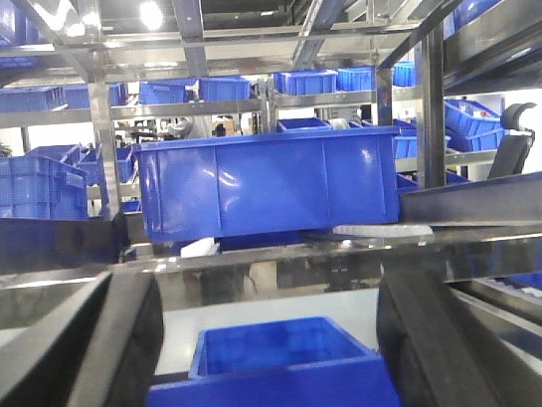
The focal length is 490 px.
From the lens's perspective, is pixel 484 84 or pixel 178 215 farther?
pixel 484 84

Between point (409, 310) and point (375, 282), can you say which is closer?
point (409, 310)

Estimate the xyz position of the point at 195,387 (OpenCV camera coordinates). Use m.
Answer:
(-0.121, 0.293, 0.801)

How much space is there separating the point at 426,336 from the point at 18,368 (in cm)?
6.7

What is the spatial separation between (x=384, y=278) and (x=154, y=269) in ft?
1.189

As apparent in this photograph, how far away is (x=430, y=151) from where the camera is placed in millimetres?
1067

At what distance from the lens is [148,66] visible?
1080mm

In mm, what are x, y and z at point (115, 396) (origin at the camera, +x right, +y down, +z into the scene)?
(-25, 32, 82)

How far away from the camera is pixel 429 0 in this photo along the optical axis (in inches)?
31.41

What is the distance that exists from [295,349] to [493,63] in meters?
0.761

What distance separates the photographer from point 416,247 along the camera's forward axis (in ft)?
1.531

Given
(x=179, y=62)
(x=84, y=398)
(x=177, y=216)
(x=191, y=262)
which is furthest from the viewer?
(x=179, y=62)

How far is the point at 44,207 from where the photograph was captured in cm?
83.8

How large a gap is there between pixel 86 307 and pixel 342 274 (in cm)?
37.4

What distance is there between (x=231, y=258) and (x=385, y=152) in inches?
18.38

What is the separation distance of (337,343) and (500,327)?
318mm

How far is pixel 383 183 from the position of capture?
0.836 meters

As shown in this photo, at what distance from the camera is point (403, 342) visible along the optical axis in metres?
0.092

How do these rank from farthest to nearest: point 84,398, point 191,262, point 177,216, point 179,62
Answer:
point 179,62, point 177,216, point 191,262, point 84,398

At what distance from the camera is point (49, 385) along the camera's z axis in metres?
0.079

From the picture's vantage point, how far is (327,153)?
83.5 centimetres

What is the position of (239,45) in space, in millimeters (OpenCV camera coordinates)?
(-68, -339, 1036)
